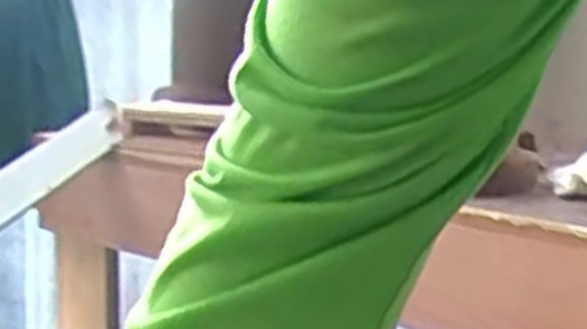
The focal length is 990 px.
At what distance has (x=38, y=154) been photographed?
141.4 cm

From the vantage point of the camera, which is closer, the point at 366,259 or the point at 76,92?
the point at 366,259

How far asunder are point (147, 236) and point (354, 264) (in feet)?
3.840

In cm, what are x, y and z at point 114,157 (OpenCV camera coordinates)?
(-25.8, -1.0, 142.9)

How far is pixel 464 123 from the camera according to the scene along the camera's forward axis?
1.154ft

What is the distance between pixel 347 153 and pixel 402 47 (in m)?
0.044

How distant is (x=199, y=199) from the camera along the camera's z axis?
0.390 meters

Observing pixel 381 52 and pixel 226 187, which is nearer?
pixel 381 52

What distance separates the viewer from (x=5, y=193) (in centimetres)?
134.2

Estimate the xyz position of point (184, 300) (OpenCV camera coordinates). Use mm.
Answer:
(-41, 51, 373)

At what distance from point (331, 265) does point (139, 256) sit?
46.00 inches

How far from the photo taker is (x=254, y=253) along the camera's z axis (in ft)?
1.186

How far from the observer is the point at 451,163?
1.182ft

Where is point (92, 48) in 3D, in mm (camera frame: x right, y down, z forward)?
(-368, -211, 1803)

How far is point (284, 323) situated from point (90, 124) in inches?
45.86

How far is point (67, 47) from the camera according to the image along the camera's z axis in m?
1.834

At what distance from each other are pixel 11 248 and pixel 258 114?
5.225 feet

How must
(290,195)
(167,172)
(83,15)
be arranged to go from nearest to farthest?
(290,195)
(167,172)
(83,15)

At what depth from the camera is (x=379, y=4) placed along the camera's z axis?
32.2cm

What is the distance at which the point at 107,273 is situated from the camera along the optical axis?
1.535m

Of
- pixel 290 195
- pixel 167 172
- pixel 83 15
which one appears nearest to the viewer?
pixel 290 195

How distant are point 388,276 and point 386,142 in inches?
2.20
